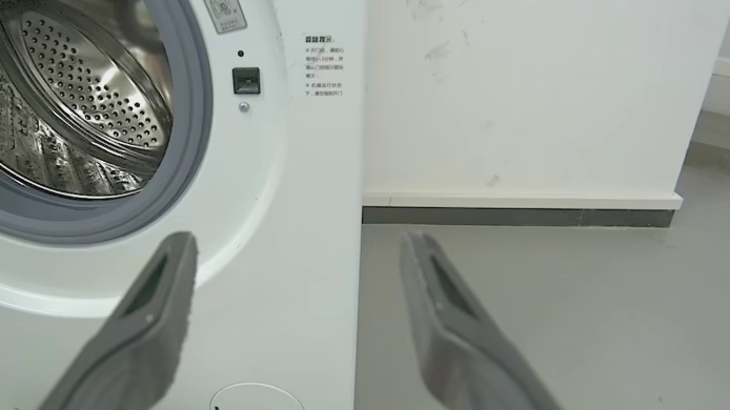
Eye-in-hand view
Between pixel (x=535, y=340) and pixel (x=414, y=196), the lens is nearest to pixel (x=535, y=340).
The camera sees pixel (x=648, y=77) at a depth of 1037 mm.
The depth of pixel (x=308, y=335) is 541 mm.
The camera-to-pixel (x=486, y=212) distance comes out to 1154 mm.
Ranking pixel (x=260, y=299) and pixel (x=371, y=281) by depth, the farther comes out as pixel (x=371, y=281).
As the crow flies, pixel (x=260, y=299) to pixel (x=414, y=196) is 656 mm.
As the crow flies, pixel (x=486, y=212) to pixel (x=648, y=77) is 382 mm.
